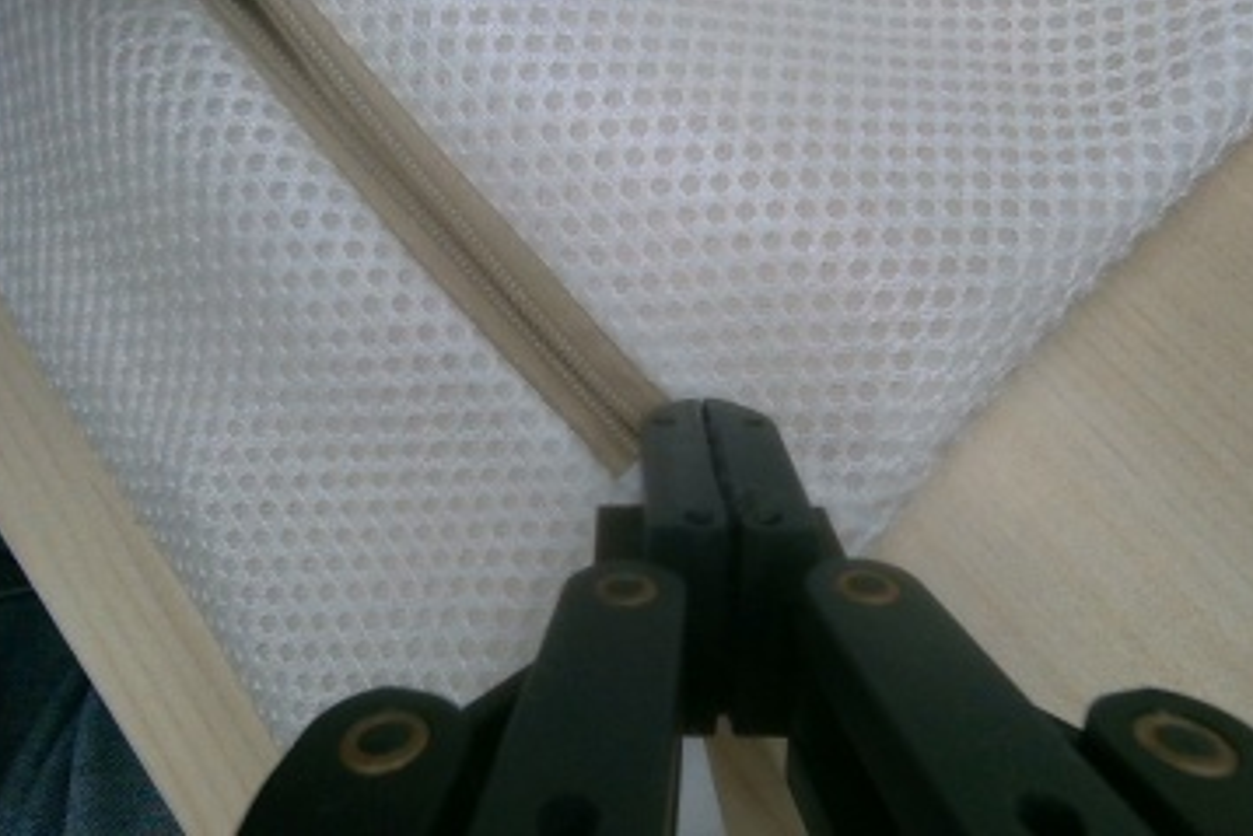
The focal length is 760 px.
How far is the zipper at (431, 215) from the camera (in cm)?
11.8
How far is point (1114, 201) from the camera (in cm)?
10.9
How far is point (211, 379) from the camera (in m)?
0.120
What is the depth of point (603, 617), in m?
0.060
